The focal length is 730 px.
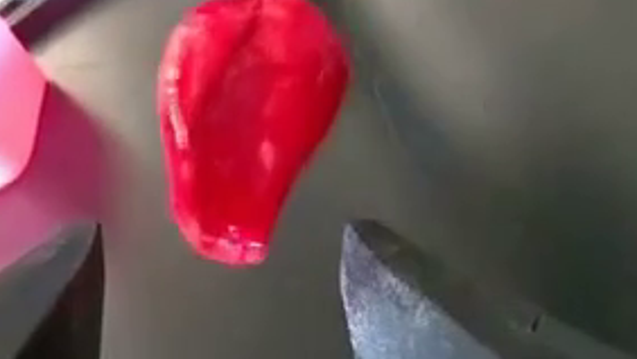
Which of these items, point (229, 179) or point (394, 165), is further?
point (394, 165)

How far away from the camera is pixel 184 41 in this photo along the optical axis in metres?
0.09

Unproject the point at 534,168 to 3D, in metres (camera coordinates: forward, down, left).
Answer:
(0.258, -0.004, -0.068)

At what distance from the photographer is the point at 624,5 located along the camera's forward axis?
281 millimetres

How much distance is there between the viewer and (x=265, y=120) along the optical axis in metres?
0.09

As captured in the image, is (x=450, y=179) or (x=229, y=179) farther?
(x=450, y=179)

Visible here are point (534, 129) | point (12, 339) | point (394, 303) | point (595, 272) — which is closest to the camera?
point (12, 339)

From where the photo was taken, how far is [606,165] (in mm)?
246

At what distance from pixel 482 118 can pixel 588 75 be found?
3.7cm

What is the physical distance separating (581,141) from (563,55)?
0.04 metres

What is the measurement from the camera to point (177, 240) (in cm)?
32.9

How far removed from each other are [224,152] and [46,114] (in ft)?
1.38

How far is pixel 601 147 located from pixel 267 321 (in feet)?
0.41

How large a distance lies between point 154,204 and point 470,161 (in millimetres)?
156

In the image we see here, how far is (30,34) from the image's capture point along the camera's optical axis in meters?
0.57

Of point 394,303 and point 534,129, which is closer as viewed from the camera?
point 394,303

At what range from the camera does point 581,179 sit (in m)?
0.25

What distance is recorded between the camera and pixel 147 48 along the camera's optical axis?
0.45m

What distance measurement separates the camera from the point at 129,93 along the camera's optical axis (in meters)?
0.43

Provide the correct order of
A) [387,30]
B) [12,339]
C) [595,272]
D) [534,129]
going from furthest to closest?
1. [387,30]
2. [534,129]
3. [595,272]
4. [12,339]

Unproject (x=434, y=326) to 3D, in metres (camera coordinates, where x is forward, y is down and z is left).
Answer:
(0.083, 0.015, -0.012)

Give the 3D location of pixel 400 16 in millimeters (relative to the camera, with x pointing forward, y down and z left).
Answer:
(341, -74, -35)

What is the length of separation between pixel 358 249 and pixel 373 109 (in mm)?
214
